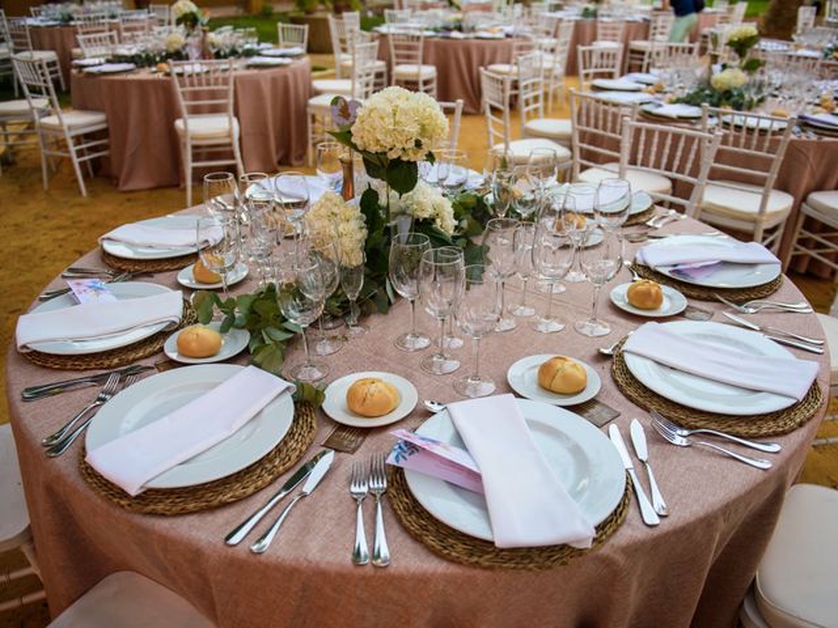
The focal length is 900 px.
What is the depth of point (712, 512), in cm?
119.0
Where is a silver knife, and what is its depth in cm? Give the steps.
Position in the image: (273, 501)
Endpoints: (227, 543), (329, 449)
Span in the image = sqrt((329 - 227)^2 + (543 - 449)^2) = 139 px
Real span ≈ 17.9 cm
Depth = focal length * real span / span in the image = 900 * 17.9 / 139 = 115.9 cm
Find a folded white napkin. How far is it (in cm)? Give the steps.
Position in the image: (187, 429)
Endpoints: (104, 474), (282, 380)
Span in the image = sqrt((282 - 104)^2 + (474 - 380)^2) = 201 px
Real span ≈ 28.8 cm
Depth = focal length * real span / span in the image = 900 * 28.8 / 201 = 129.0 cm
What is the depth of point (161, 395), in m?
1.382
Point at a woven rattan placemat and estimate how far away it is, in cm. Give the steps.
Position in the image: (485, 548)
Endpoints: (401, 522), (595, 548)
Span in the image = sqrt((595 - 401)^2 + (548 - 522)^2) = 196 px
Real span ≈ 24.5 cm
Depth = focal length * real span / span in the image = 900 * 24.5 / 196 = 112.5 cm
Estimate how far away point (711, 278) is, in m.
1.775
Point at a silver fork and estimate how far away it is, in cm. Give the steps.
Position in the image: (712, 432)
Endpoints: (650, 415), (779, 450)
Span in the image = sqrt((779 - 650)^2 + (450 - 415)^2) = 134 px
Real span ≈ 19.3 cm
Depth = focal length * real span / span in the image = 900 * 19.3 / 134 = 129.6 cm
